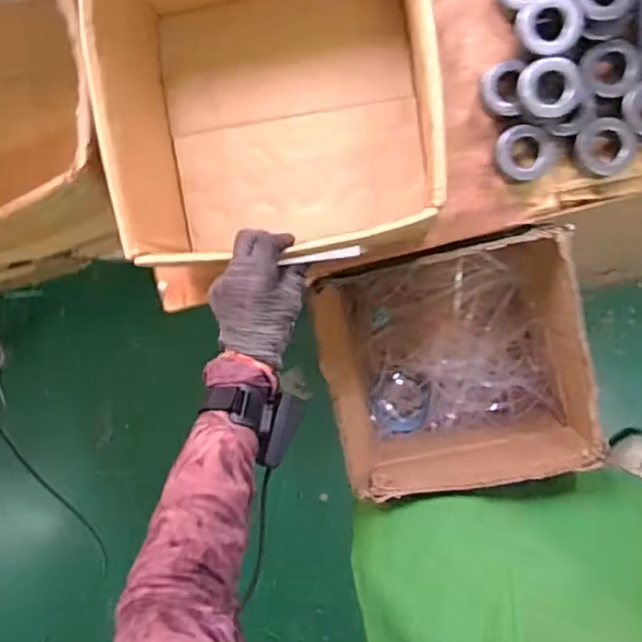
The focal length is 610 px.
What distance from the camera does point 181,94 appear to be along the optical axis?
0.746 metres

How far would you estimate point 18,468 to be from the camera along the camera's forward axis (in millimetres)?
1684

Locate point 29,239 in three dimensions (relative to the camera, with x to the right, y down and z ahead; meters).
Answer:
(-0.394, -0.110, 0.823)

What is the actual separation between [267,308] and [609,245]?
39.32 inches

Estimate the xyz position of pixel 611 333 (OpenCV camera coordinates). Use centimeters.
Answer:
(62.9, 2.7, 131.5)

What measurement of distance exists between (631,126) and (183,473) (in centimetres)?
58.5

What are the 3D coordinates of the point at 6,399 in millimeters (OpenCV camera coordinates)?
(-817, 204, 1580)

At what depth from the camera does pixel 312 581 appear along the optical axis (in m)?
1.453

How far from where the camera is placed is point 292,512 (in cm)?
144.9

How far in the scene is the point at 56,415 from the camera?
1.608 metres

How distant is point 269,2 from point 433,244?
34.6 centimetres

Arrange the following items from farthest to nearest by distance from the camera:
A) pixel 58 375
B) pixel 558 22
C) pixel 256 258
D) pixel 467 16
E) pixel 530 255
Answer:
pixel 58 375 → pixel 530 255 → pixel 467 16 → pixel 558 22 → pixel 256 258

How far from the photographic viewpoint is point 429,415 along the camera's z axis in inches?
38.65

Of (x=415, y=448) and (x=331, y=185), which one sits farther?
(x=415, y=448)

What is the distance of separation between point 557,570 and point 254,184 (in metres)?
0.550

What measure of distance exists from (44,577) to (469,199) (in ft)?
5.356

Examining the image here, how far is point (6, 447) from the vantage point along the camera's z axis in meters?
1.652

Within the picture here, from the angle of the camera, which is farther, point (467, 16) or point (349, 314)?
point (349, 314)

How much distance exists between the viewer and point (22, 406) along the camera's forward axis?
5.246 ft

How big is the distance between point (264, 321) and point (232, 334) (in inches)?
1.42

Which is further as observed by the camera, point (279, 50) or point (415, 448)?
point (415, 448)

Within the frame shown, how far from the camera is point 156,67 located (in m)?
0.732

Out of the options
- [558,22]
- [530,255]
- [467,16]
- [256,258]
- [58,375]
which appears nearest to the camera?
[256,258]
